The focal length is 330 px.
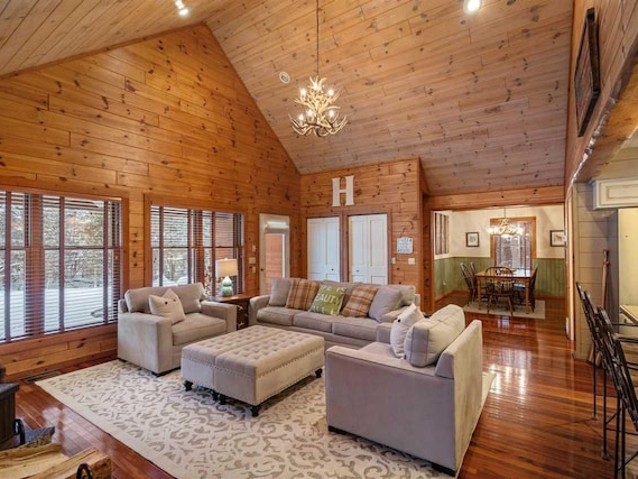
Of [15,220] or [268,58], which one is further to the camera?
[268,58]

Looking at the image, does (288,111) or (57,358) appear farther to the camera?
(288,111)

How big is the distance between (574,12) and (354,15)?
8.18ft

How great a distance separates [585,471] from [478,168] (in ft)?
15.7

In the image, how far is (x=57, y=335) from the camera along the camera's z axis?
3968mm

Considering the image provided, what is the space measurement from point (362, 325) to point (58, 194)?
3.87 metres

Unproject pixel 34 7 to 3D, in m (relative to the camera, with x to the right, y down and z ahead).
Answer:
(-1.90, -1.56, 2.29)

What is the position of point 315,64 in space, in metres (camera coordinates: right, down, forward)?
(-0.04, -2.76, 5.18)

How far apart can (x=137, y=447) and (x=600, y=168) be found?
466 cm

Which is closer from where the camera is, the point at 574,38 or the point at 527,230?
the point at 574,38

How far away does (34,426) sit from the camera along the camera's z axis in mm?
2713

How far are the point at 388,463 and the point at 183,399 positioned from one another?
195 cm

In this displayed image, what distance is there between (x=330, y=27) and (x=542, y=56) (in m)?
2.76

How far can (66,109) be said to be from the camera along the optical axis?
4.07 metres

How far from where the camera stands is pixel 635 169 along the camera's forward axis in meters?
3.40

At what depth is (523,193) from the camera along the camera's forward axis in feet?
18.9

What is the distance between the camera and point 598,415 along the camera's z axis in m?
2.62

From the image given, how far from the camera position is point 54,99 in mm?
3966

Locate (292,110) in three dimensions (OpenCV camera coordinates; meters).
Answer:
(-0.49, -2.41, 6.14)

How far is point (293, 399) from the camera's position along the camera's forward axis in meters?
3.03

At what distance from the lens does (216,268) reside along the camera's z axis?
18.2ft

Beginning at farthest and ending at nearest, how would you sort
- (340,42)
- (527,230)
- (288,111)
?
1. (527,230)
2. (288,111)
3. (340,42)

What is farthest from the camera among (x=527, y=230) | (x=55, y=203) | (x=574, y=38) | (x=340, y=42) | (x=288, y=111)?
(x=527, y=230)
